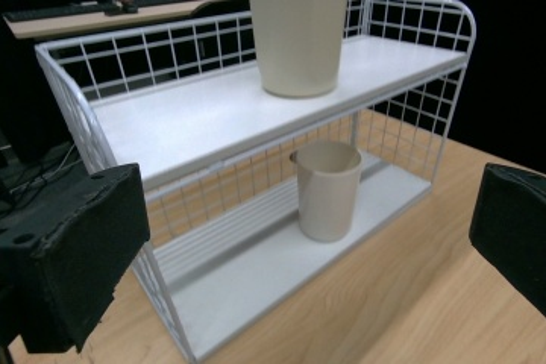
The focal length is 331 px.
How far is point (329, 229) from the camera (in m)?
0.379
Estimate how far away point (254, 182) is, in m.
0.516
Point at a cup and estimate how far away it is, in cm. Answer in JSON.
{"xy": [328, 188], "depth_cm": 34.1}
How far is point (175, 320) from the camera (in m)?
0.251
